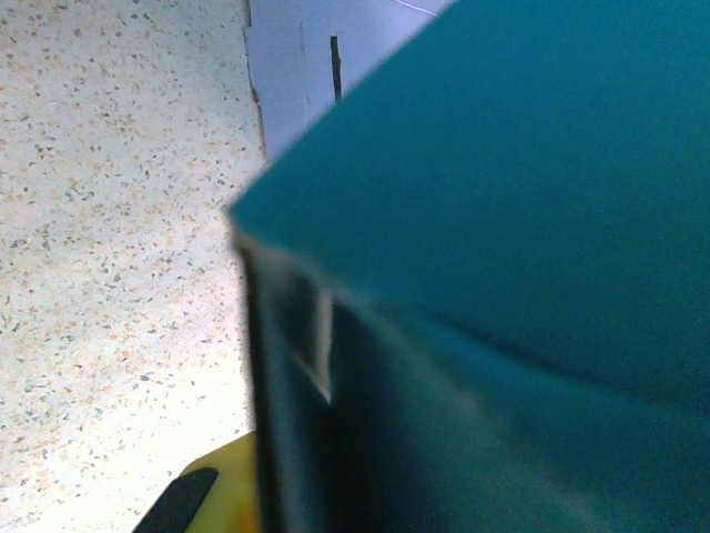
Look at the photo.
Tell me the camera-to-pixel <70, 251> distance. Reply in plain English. About 21.4 centimeters.
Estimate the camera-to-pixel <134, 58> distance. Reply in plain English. 23.2 centimeters.
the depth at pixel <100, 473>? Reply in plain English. 22.7 centimeters.
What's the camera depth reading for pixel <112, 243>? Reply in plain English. Around 22.8 centimeters.
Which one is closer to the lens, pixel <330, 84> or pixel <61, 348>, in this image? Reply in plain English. Pixel <61, 348>, it seems.
